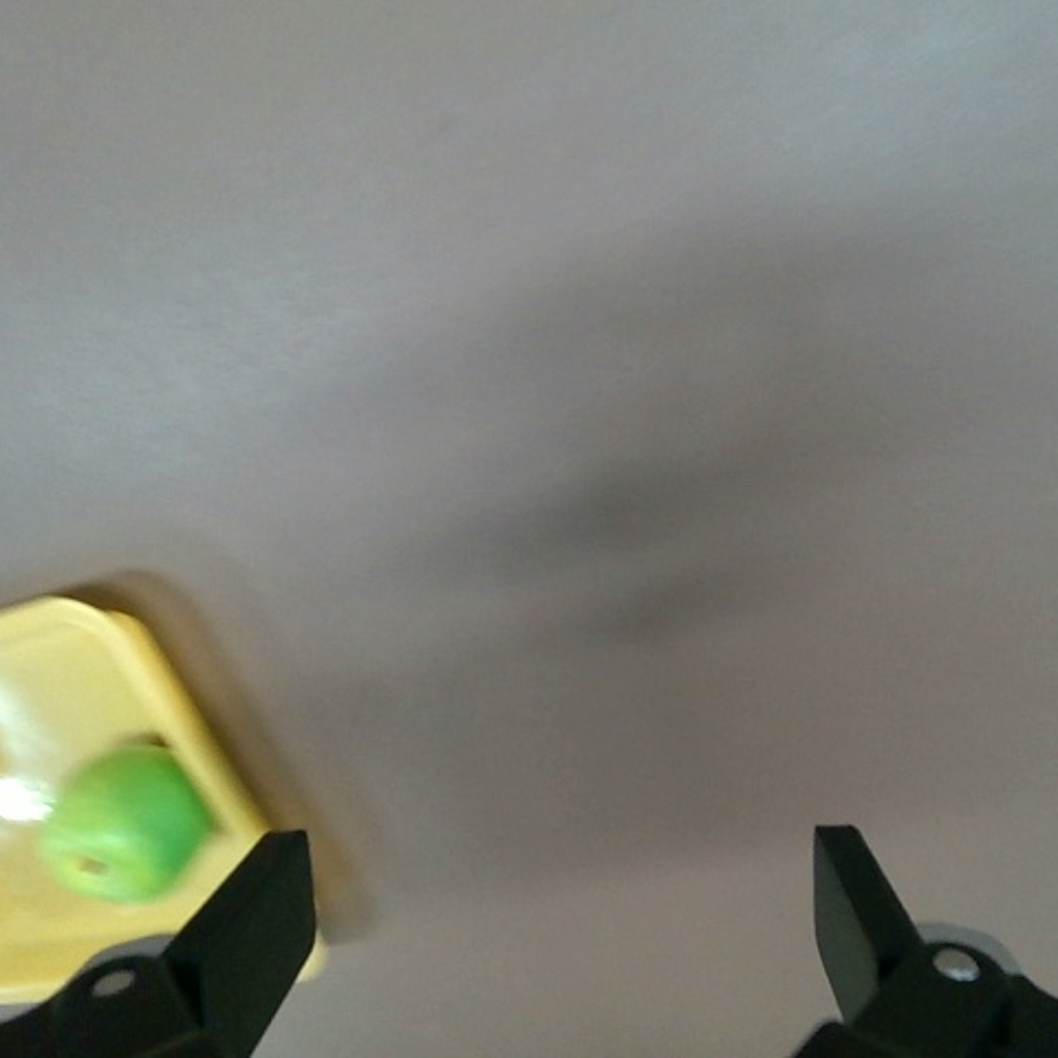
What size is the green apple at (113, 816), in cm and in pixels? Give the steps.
Physical span ~ 7.7 cm
Endpoints: (83, 769), (163, 894)
Apparent span = sqrt((163 - 83)**2 + (894 - 769)**2) = 148 px
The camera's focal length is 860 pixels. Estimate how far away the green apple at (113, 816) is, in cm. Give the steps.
Depth = focal length * physical span / apparent span = 860 * 7.7 / 148 = 44.7 cm
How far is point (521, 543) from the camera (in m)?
0.38
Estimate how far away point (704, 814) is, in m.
0.42
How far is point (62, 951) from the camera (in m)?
0.59
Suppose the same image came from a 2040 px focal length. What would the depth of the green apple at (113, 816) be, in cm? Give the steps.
Depth = focal length * physical span / apparent span = 2040 * 7.7 / 148 = 106.1 cm
